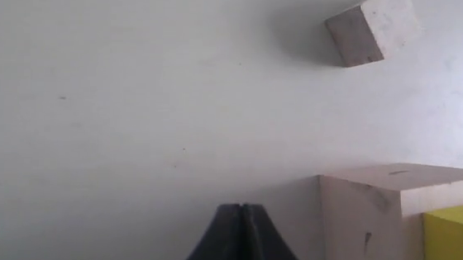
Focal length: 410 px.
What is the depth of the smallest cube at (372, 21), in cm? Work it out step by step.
True span ~ 3.9 cm
Edges: (362, 0), (389, 55)
Span in the image = sqrt((389 - 362)**2 + (55 - 0)**2) = 61 px
Depth = focal length * true span / span in the image = 410 * 3.9 / 61 = 26.2 cm
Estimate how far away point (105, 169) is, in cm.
23.8
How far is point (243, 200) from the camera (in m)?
0.268
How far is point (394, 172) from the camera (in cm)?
27.6
